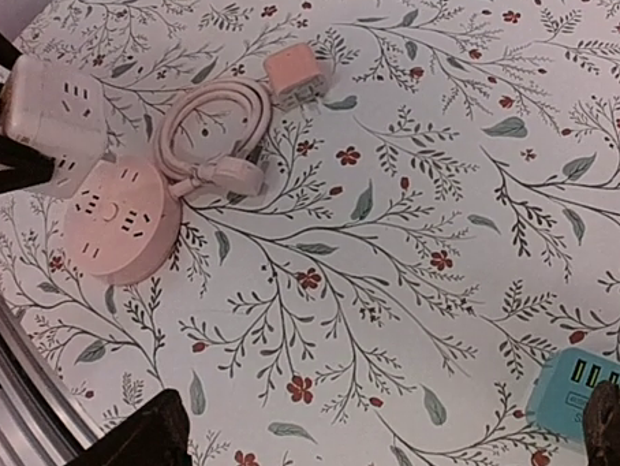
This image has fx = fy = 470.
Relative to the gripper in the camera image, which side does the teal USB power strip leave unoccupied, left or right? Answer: left
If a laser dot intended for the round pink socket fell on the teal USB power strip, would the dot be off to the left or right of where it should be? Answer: right
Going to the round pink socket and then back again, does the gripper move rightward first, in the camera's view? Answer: no
